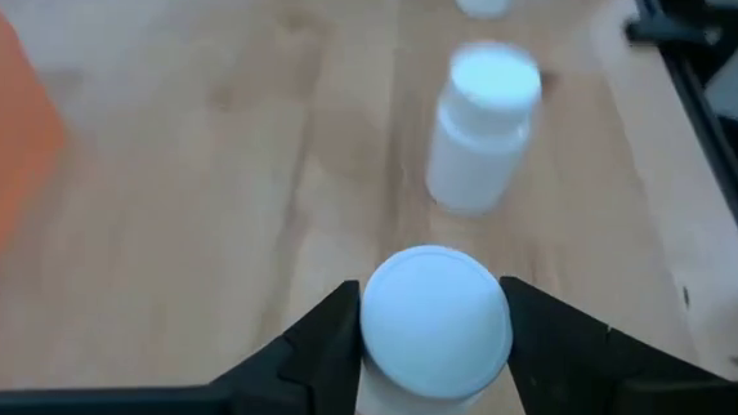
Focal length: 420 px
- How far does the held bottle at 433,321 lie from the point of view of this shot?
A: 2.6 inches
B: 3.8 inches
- B
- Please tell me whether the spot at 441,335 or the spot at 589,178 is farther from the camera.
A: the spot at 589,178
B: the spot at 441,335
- A
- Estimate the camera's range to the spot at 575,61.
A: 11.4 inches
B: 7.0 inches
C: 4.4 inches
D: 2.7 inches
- A
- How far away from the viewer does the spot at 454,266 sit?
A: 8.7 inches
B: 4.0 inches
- B
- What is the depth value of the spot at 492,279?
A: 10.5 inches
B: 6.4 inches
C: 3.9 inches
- C
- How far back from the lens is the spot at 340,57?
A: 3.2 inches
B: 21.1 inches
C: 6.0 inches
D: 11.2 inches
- D
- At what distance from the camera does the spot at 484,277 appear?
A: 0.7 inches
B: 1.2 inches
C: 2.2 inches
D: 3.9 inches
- D
